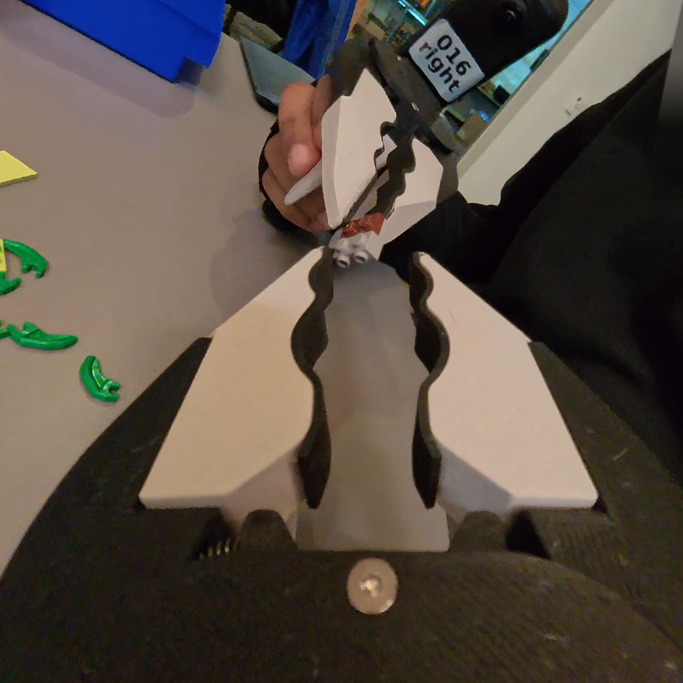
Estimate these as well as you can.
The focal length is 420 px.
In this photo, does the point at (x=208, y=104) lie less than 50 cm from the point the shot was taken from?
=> Yes
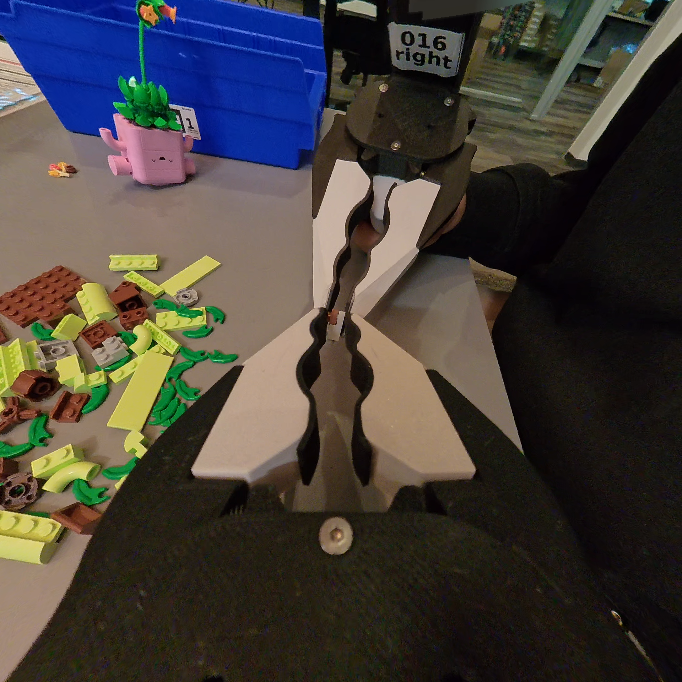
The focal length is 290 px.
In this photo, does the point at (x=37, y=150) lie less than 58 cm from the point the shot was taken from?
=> Yes
